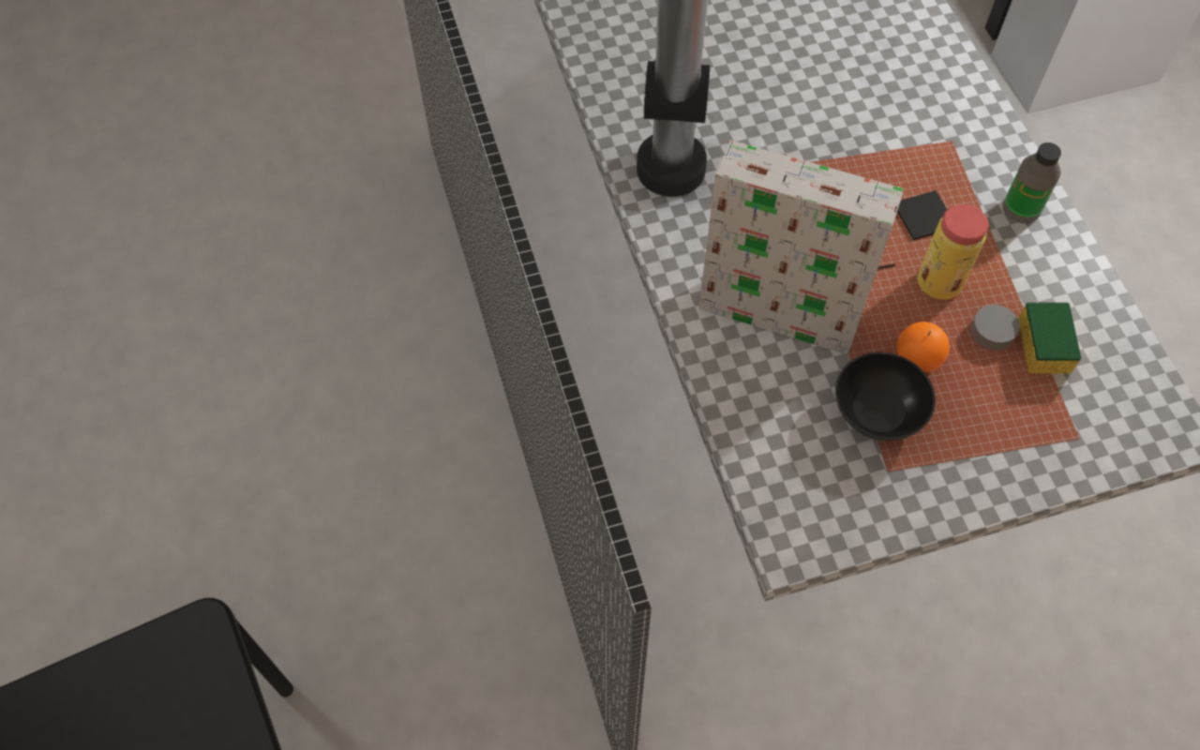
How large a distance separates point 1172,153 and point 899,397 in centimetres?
173.1

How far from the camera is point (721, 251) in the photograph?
146.8 cm

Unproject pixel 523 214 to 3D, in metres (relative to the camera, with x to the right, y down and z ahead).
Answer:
(-0.177, -0.372, 2.754)

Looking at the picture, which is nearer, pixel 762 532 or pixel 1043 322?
pixel 762 532

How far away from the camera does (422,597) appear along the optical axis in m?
2.30

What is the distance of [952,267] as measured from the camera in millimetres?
1529

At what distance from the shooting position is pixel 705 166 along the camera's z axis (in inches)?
66.05

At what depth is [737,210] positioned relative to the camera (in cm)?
138.9

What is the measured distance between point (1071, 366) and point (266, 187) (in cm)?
193.3

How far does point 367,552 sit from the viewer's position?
2344 millimetres

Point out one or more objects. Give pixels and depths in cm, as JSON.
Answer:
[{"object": "bottle", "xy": [1033, 185], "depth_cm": 159.4}, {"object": "bowl", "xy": [885, 396], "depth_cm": 152.2}]

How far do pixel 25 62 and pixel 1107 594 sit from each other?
110.40 inches

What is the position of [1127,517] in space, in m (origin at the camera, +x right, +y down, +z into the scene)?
(1.053, 0.284, 2.373)

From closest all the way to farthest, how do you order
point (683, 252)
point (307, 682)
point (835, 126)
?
point (683, 252), point (835, 126), point (307, 682)

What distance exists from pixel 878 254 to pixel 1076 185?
1662 mm

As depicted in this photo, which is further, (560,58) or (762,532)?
(560,58)

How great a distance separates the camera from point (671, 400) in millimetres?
2509

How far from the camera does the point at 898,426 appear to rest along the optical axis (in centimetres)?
150.0
